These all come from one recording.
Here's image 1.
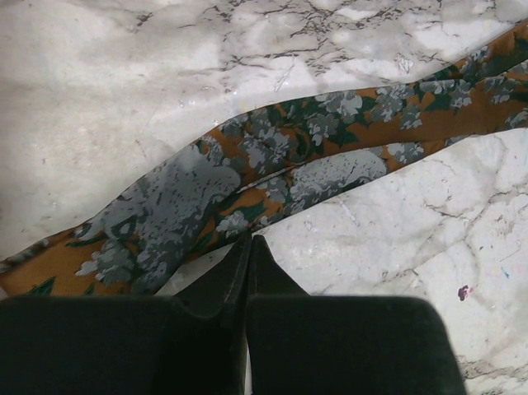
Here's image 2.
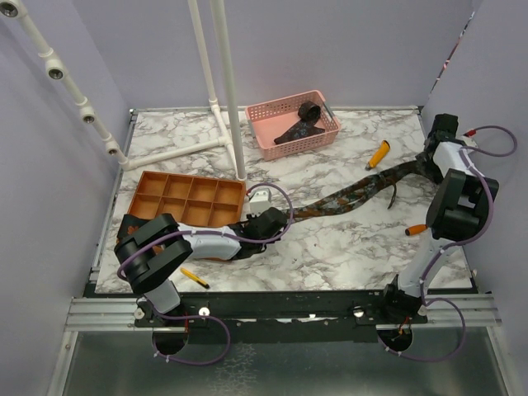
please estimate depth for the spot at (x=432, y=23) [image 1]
By my estimate, the spot at (x=432, y=23) is 17.7cm from the camera.
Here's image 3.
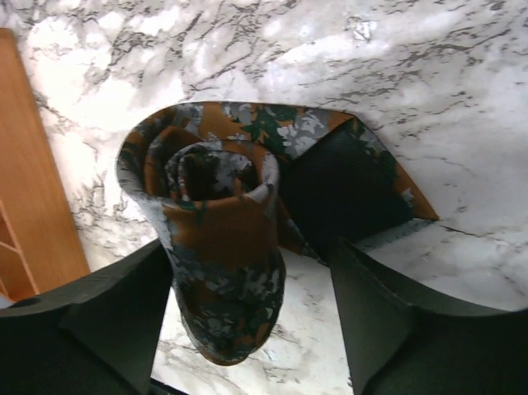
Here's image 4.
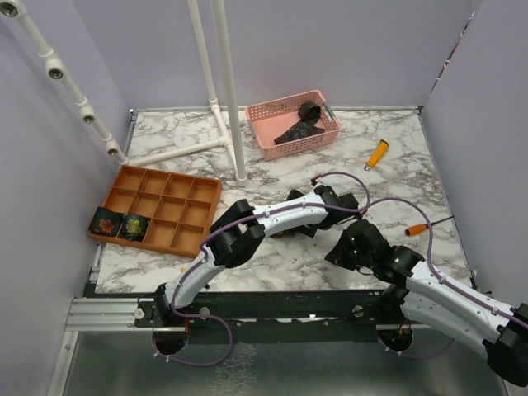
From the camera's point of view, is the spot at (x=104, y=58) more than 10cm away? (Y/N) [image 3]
Y
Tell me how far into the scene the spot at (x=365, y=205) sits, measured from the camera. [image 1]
Measured from the camera, the spot at (x=365, y=205) is 17.1cm away.
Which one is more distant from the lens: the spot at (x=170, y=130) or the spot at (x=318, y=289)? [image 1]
Depth comparison of the spot at (x=170, y=130) and the spot at (x=318, y=289): the farther is the spot at (x=318, y=289).
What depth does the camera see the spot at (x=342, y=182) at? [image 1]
The camera is separated from the spot at (x=342, y=182) by 16.4cm.
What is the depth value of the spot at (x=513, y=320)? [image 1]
The spot at (x=513, y=320) lies at roughly 21.2cm from the camera.
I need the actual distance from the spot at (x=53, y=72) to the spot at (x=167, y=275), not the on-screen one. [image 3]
distance from the spot at (x=53, y=72) to the spot at (x=167, y=275) is roughly 19.9cm
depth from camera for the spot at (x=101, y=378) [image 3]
The spot at (x=101, y=378) sits 8.2cm from the camera.
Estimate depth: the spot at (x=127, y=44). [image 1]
In camera coordinates, the spot at (x=127, y=44) has a depth of 13.2cm.
